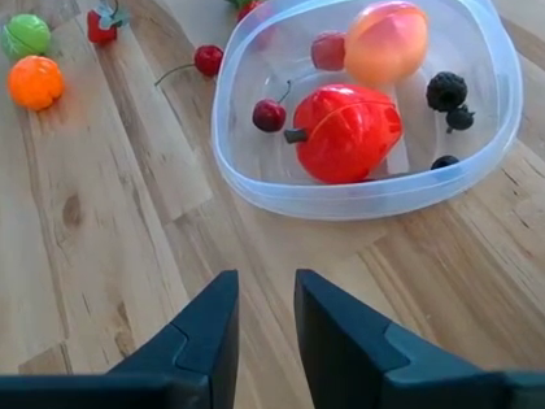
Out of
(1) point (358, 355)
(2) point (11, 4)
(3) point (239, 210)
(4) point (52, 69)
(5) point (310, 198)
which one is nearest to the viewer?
(1) point (358, 355)

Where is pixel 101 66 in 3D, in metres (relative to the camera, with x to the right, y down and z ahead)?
(-0.177, -0.142, 0.421)

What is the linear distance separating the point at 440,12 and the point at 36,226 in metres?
0.357

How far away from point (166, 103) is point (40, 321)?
20.7 centimetres

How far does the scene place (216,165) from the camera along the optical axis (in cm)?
31.7

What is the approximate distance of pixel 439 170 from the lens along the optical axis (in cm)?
24.8

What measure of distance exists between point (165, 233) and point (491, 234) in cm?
20.6

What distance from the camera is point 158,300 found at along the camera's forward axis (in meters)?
0.274

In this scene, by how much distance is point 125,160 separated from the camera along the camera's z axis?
1.127ft

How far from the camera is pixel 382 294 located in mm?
244

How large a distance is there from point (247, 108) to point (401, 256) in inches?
6.27

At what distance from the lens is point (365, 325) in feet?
0.248

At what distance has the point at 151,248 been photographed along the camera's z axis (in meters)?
0.295

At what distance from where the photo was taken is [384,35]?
274 millimetres

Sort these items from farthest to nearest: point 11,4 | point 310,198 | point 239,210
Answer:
point 11,4 > point 239,210 > point 310,198

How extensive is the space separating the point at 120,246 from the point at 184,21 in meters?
0.249

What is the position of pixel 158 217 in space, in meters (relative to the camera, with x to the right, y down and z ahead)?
(-0.085, 0.010, 0.306)

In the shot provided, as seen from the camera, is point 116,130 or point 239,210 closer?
point 239,210

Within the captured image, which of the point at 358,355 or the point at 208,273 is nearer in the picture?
the point at 358,355

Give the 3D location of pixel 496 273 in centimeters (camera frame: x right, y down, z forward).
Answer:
(12.0, 3.7, 23.7)

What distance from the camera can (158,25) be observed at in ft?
1.416

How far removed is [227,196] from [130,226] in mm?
79

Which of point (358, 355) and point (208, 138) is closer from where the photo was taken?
point (358, 355)
